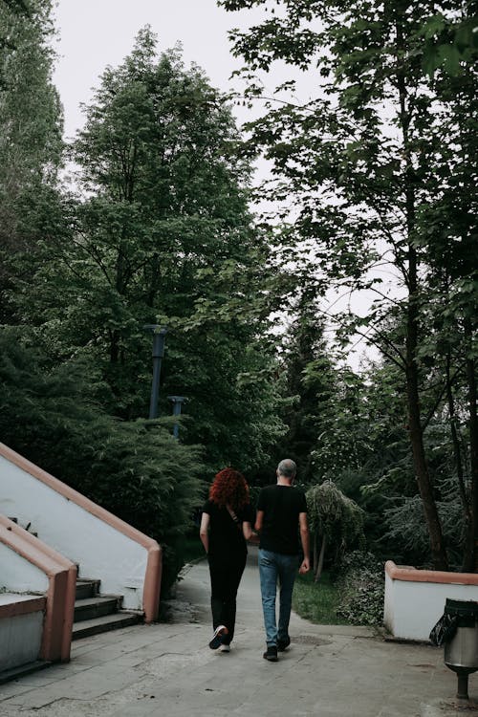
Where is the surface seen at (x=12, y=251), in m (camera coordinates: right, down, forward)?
(-8.80, -4.15, 30.58)

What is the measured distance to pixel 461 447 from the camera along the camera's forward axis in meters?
13.5

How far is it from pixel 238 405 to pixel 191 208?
6342mm

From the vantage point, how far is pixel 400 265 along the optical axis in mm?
10906

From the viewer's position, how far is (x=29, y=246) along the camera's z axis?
94.5ft

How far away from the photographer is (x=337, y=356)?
11719 millimetres

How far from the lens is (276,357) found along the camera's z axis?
11.8 m

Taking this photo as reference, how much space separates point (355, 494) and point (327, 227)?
54.3ft

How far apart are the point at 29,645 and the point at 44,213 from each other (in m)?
19.0

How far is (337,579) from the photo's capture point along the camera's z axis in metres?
23.1

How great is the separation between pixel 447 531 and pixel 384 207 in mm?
11054

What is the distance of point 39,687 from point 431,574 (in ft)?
17.6

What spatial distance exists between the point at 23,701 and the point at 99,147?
70.0 ft

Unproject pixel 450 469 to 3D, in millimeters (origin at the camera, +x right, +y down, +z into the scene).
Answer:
(5140, 2703, 19078)

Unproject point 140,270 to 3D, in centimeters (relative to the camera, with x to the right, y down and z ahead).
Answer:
(-326, -291, 2588)

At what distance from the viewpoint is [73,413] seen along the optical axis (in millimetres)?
12695

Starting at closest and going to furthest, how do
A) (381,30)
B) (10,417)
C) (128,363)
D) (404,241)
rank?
(381,30)
(404,241)
(10,417)
(128,363)

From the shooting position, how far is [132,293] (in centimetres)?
2505

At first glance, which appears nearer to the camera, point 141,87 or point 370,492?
point 370,492

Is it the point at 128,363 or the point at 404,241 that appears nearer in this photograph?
the point at 404,241

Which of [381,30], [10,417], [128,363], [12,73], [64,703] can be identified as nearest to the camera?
[64,703]

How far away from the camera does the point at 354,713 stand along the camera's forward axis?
5688mm

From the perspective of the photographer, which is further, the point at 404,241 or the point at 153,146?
the point at 153,146
